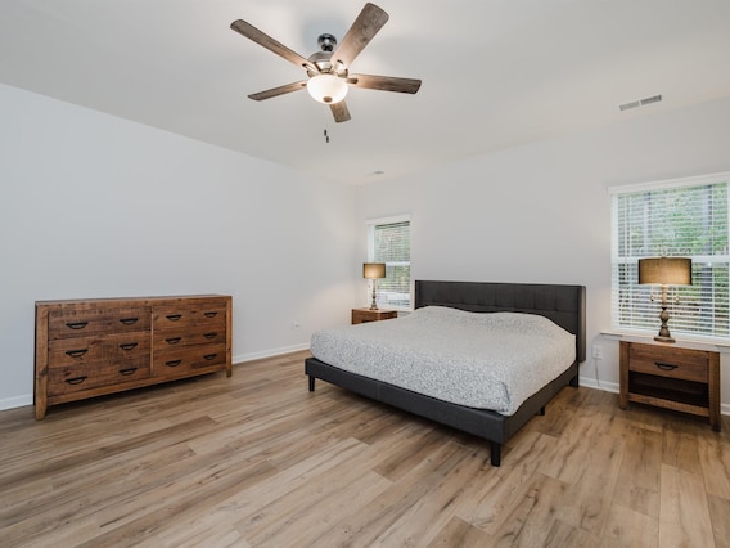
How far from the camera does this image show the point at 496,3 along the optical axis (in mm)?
1865

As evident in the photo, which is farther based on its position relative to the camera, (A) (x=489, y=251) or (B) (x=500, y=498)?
(A) (x=489, y=251)

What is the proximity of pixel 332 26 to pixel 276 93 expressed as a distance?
53cm

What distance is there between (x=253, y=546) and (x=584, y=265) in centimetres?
364

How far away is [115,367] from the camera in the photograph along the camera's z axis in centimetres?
295

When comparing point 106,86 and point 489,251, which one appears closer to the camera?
point 106,86

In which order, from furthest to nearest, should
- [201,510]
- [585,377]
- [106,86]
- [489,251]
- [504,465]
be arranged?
[489,251]
[585,377]
[106,86]
[504,465]
[201,510]

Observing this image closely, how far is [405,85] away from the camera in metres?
2.14

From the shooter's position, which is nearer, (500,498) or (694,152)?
(500,498)

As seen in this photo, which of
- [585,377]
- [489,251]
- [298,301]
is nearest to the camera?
[585,377]

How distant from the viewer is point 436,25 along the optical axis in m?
2.02

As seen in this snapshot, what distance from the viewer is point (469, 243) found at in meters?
4.36

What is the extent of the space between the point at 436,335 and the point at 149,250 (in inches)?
122

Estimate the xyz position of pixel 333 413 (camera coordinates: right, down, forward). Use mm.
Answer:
(-260, 1148, 2775)

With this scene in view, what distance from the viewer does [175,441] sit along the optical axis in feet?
7.54

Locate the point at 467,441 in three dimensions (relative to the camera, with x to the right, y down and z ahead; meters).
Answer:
(0.71, 1.17, 2.36)

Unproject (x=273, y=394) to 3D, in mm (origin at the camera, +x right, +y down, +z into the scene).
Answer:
(-869, 1135, 3180)

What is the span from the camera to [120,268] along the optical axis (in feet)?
11.1

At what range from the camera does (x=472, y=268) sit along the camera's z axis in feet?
14.2

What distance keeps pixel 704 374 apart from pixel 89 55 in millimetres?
5031

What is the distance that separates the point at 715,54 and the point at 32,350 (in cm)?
571

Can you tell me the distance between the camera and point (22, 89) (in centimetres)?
285

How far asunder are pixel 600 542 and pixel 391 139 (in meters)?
3.59
